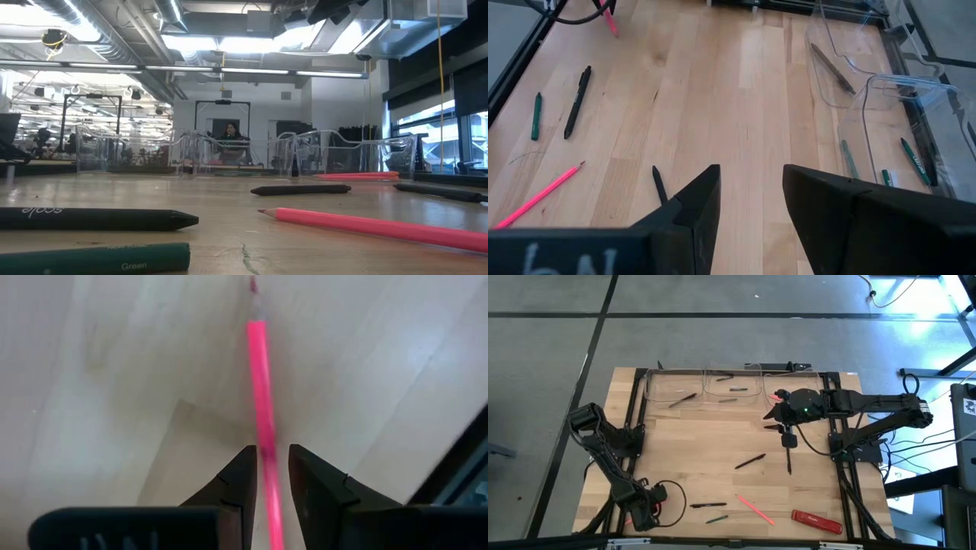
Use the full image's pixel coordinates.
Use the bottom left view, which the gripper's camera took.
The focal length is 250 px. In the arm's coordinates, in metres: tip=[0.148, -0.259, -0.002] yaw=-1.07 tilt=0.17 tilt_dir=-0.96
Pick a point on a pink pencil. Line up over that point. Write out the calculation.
Pink pencil: pixel (259, 366)
Where the gripper would land: (265, 451)
Offset right in the picture ≈ -0.003 m
Offset up in the picture ≈ 0.040 m
Picture right, in the arm's axes = (cos(yaw), sin(yaw)) = (cos(-1.07), sin(-1.07)) = (0.480, -0.877)
Picture up, in the arm's axes = (-sin(yaw), cos(yaw)) = (0.877, 0.480)
Move = offset right · picture right + offset up · picture up = -0.003 · (0.480, -0.877) + 0.040 · (0.877, 0.480) = (0.034, 0.022) m
Goal = tip + move = (0.148, -0.259) + (0.034, 0.022) = (0.182, -0.237) m
Length of the move = √(0.034² + 0.022²) = 0.040 m
Lined up already (within 0.02 m)? 0.040 ≥ 0.02, so no
